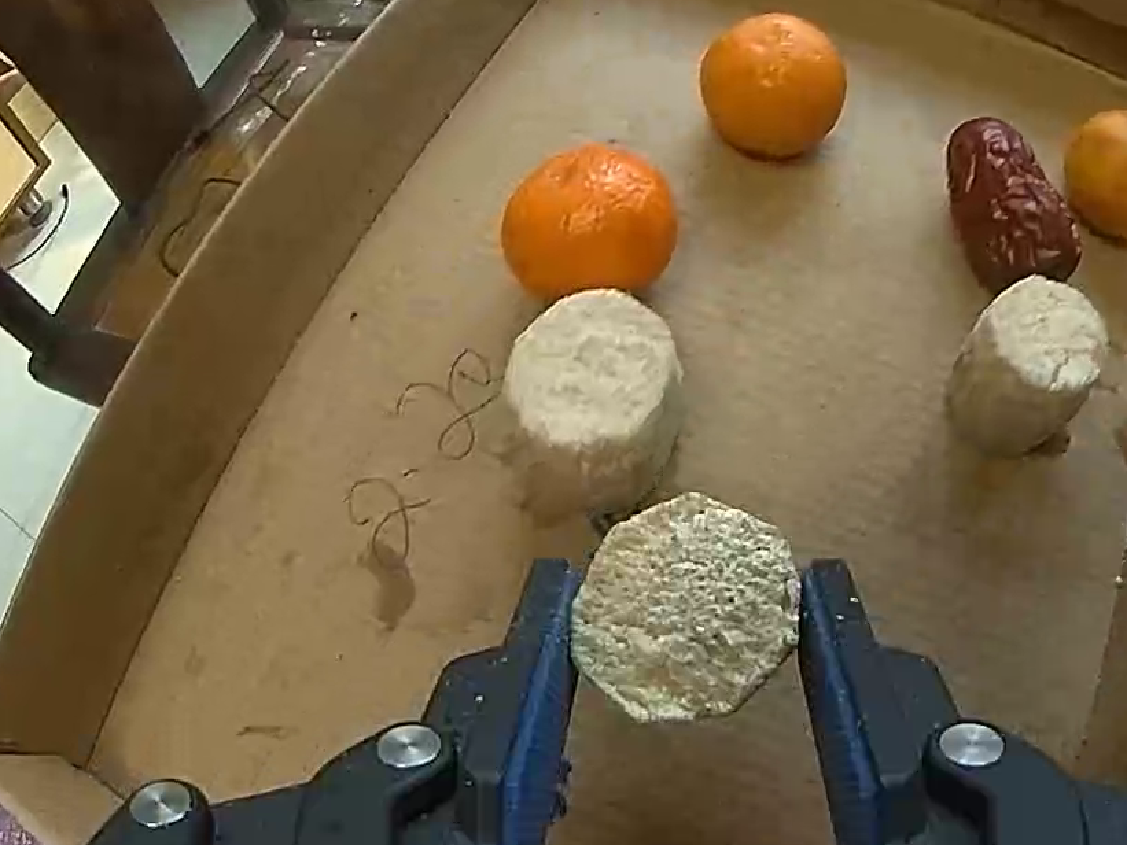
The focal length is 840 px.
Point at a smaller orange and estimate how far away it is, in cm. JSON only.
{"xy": [773, 73], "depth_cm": 18.7}
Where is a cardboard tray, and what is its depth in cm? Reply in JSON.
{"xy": [284, 526], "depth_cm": 16.3}
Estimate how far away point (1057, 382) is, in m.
0.150
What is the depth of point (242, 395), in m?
0.170
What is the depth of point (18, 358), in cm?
109.7
